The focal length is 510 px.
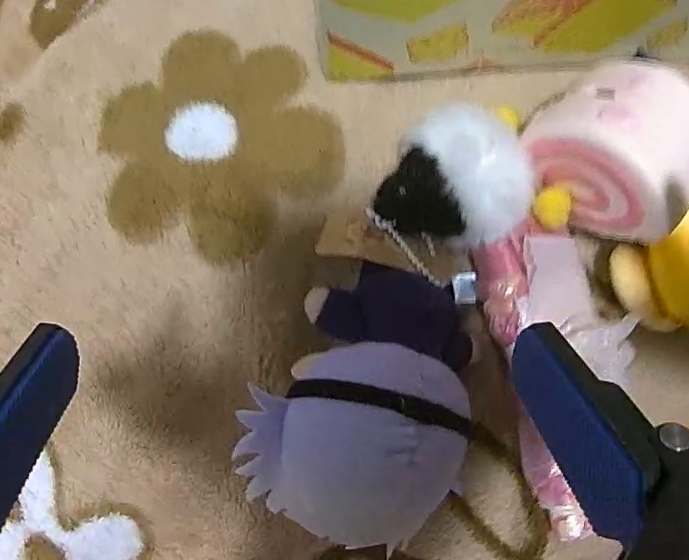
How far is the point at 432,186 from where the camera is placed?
0.595ft

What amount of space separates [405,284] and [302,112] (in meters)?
0.097

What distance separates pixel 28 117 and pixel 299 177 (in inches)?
5.89

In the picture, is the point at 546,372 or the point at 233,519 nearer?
the point at 546,372

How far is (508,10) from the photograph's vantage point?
0.588 ft

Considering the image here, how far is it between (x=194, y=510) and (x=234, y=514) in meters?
0.016

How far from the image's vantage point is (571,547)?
0.180 m

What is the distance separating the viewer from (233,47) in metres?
0.231

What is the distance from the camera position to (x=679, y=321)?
0.184 m

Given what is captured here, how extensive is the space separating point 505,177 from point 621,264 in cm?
6.5

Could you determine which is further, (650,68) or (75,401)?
(75,401)

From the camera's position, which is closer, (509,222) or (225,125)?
(509,222)

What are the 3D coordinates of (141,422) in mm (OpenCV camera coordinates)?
(-80, 61, 193)

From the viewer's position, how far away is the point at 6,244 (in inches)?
8.09

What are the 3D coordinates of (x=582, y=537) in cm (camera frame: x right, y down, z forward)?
(10.0, 11.2, 18.1)

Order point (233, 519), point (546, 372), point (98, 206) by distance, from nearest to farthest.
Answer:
point (546, 372) < point (233, 519) < point (98, 206)

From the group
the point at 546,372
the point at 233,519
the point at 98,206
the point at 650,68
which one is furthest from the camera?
the point at 98,206

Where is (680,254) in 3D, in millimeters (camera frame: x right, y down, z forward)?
(133, -3, 173)

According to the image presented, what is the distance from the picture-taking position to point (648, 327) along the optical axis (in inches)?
8.02

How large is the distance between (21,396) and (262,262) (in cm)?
13.1

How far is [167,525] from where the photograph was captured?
0.611 ft

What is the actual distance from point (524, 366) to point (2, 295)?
0.215 m

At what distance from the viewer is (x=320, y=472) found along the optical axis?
0.145m
